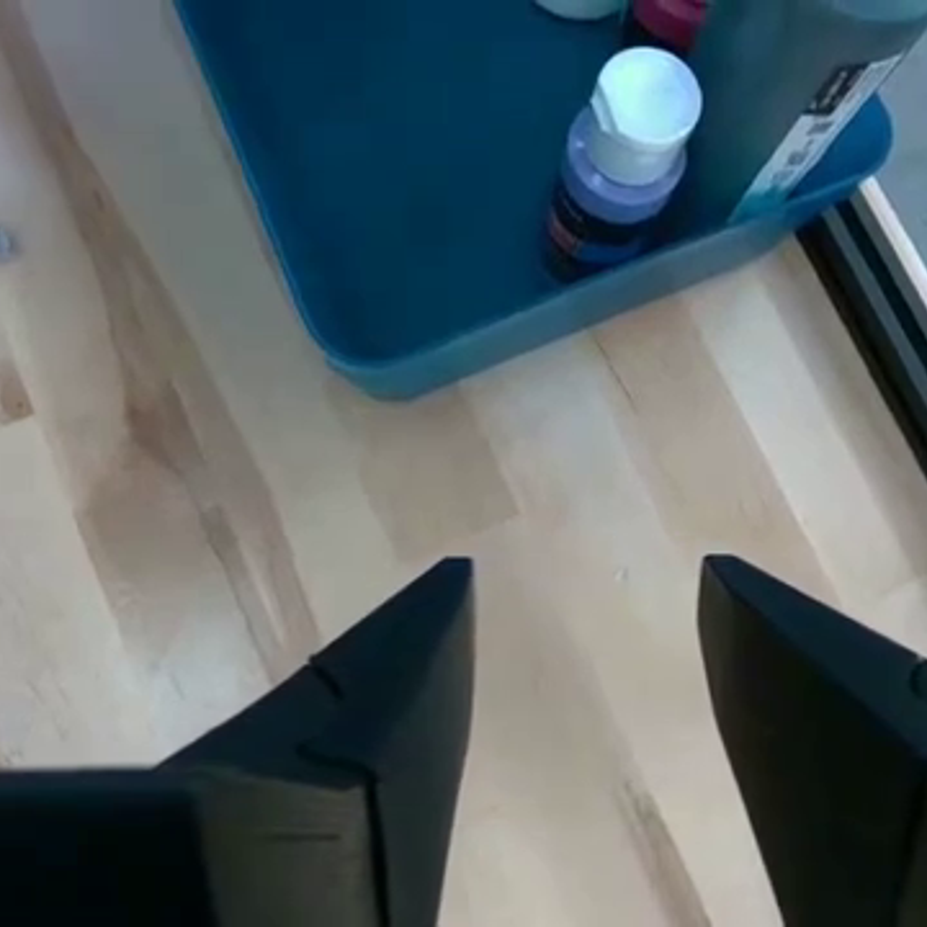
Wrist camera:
How far does the hand need to go straight ahead to be even with the tray located at [402, 104]?
Options: 80cm | 13cm | 44cm | 24cm
-> 24cm
How far does the hand need to go straight ahead to be even with the purple bottle located at [629, 130]?
Options: 80cm | 23cm | 43cm | 12cm
-> 12cm
Find the left/right offset of the tray located at [402, 104] relative to the tips of the gripper.
Options: 6cm to the left | 6cm to the right
-> 6cm to the left
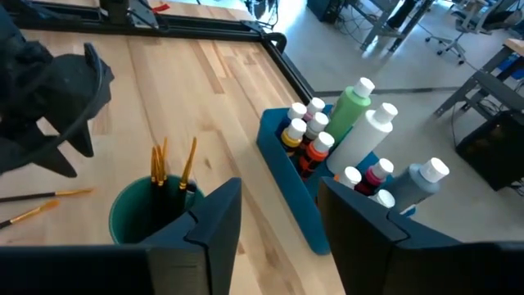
How far does the hand need to go straight ahead to be even with the green cup located at [129, 214]?
Options: 19cm | 12cm
-> 12cm
How far does the hand need to go straight ahead to be even with the red-orange bottle located at [317, 150]?
Options: 30cm | 46cm
-> 30cm
Find the left/right offset of the red-orange bottle located at [317, 150] relative to the tips of the gripper.
Options: 8cm to the right | 8cm to the left
-> 8cm to the right
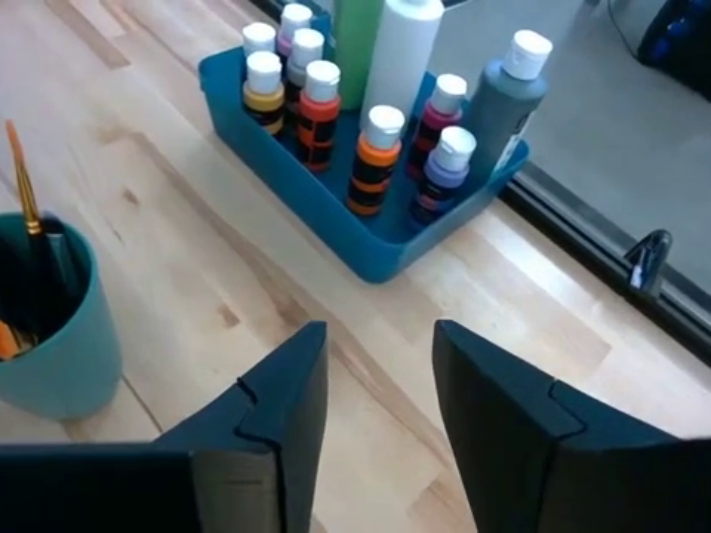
How far does the hand need to go straight ahead to be even with the tray located at [375, 243]?
Options: 23cm | 15cm
-> 23cm
How far does the hand need to go straight ahead to be even with the red-orange bottle located at [320, 101]?
Options: 21cm | 32cm
-> 32cm
Find the left/right offset of the red-orange bottle located at [320, 101] relative to the tips of the gripper.
Options: 3cm to the left | 3cm to the right
-> 3cm to the left
